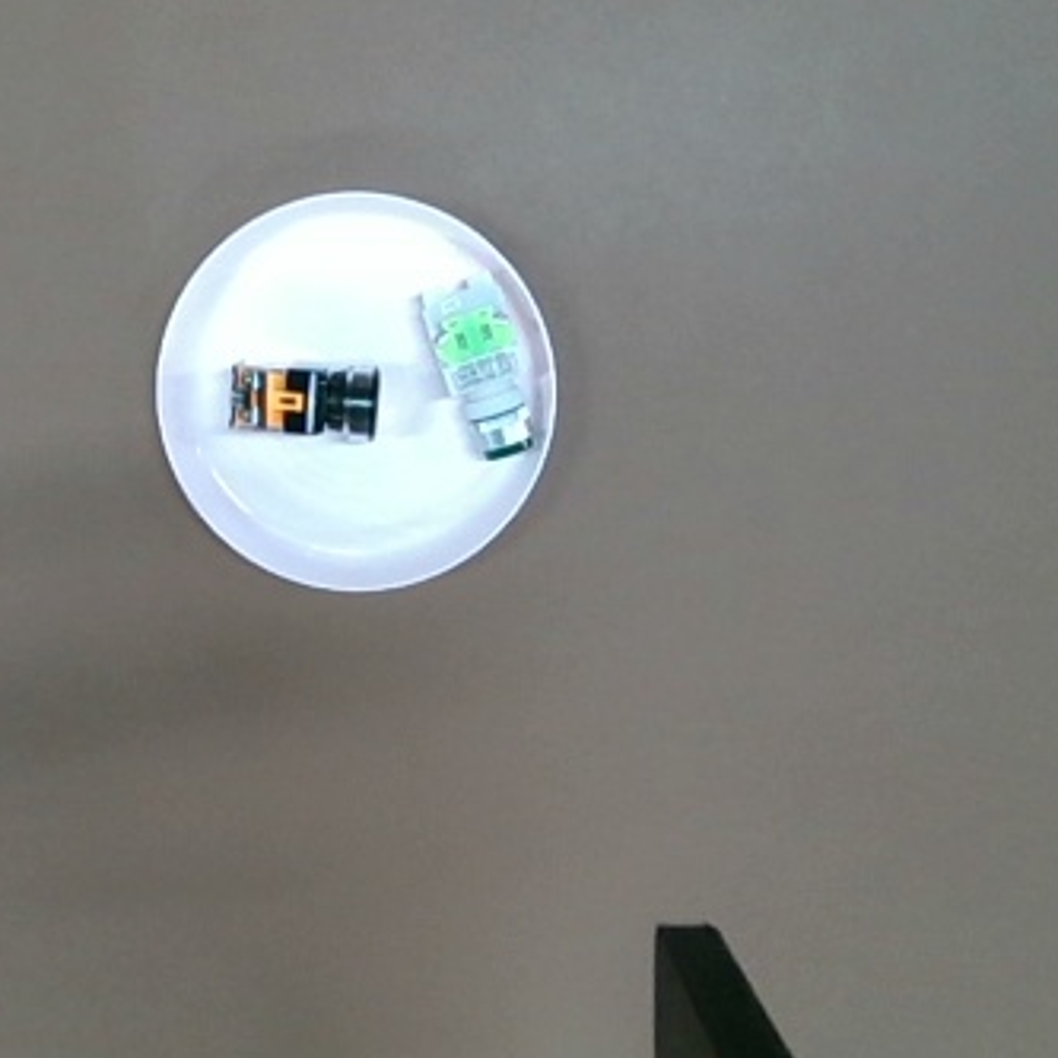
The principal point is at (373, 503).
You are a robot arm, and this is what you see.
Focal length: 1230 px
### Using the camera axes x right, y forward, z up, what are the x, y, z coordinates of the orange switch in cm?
-3.1, 54.9, 4.4

